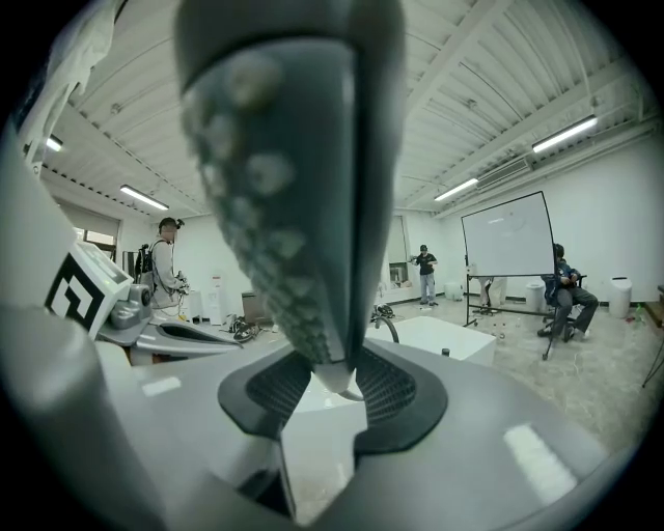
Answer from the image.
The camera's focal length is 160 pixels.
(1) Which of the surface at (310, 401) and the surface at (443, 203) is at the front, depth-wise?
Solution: The surface at (310, 401).
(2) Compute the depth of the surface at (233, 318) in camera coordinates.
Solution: Roughly 9.5 feet.
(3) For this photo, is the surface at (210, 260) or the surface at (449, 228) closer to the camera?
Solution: The surface at (210, 260).
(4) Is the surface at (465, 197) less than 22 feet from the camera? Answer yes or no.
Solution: Yes.
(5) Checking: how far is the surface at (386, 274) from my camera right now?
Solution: Roughly 12.9 feet.
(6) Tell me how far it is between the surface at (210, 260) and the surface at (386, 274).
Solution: Roughly 14.2 feet.
